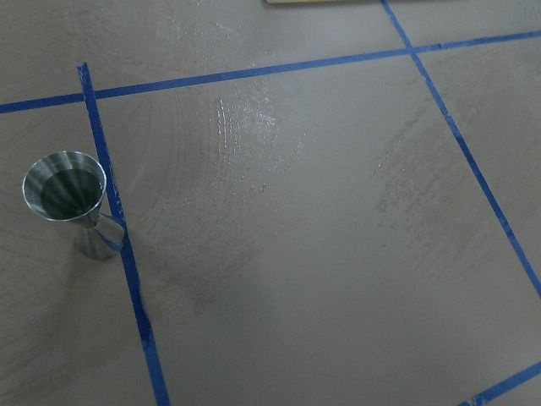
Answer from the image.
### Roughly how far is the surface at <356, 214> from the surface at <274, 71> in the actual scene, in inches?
7.6

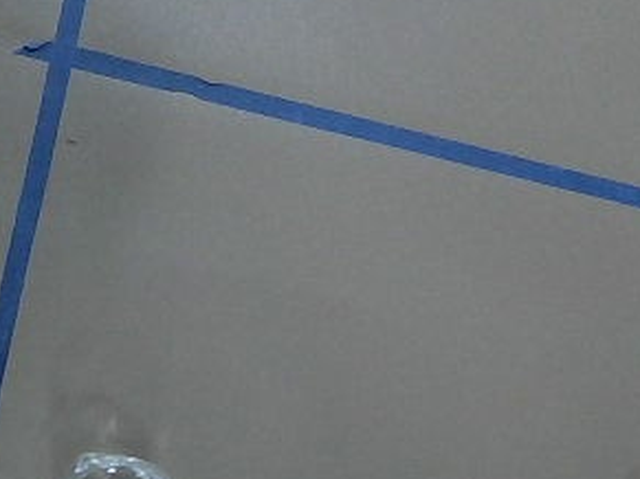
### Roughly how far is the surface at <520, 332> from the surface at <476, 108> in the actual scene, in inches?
4.3

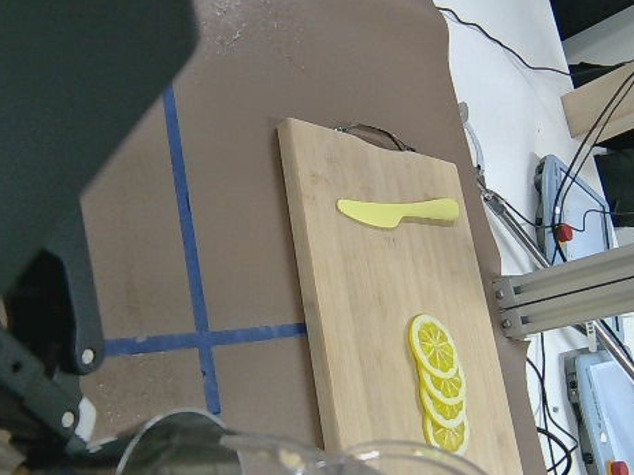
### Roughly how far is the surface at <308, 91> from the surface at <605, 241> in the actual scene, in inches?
31.2

